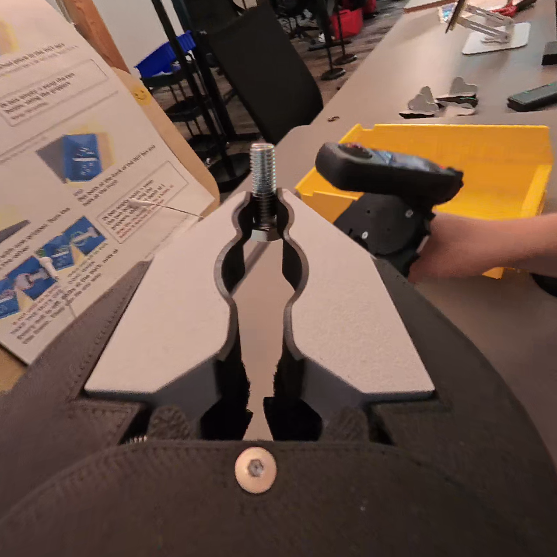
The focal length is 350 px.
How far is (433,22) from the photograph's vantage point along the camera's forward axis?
1.347m

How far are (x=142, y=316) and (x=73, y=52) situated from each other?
44.4 cm

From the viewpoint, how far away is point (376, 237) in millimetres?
299

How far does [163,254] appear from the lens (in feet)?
0.319

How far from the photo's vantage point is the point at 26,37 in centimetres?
33.6

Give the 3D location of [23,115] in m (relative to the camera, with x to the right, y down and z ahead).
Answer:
(-0.264, -0.170, 0.330)

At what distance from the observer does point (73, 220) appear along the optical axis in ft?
1.199

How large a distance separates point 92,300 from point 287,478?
0.378 meters

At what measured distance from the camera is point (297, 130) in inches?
36.05

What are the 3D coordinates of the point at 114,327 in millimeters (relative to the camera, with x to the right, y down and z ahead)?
(-36, 10, 78)

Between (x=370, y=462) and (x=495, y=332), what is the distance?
0.417m

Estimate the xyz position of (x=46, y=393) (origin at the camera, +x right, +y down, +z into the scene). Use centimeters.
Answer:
(-4.3, 2.0, 6.7)

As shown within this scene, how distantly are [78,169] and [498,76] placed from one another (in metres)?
1.039

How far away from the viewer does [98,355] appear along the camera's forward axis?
7.3 centimetres

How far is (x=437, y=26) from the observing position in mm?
1291

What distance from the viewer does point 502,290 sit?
43.9 cm
